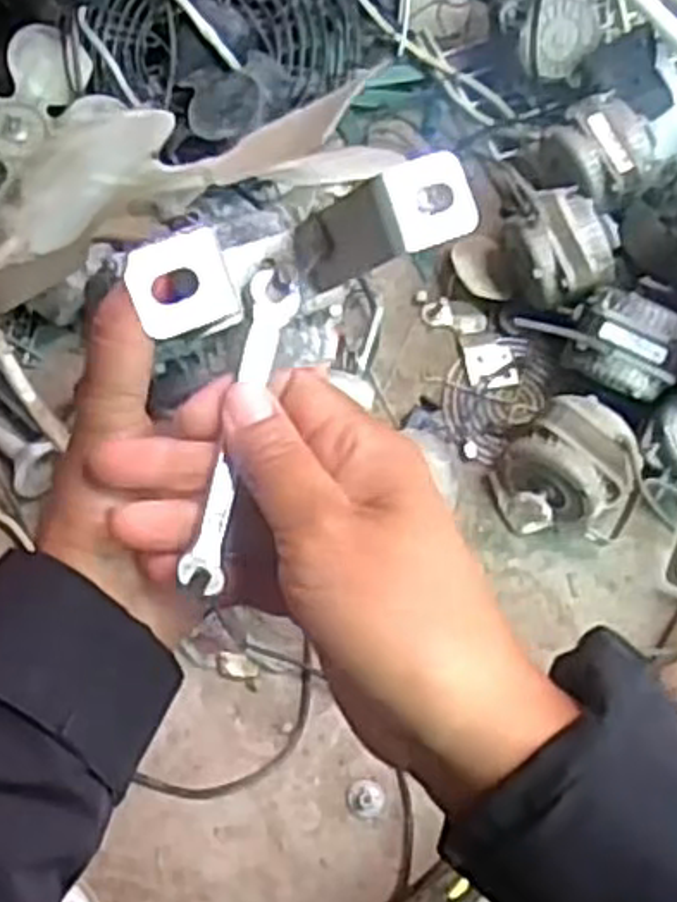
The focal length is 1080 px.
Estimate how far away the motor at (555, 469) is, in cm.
82.6
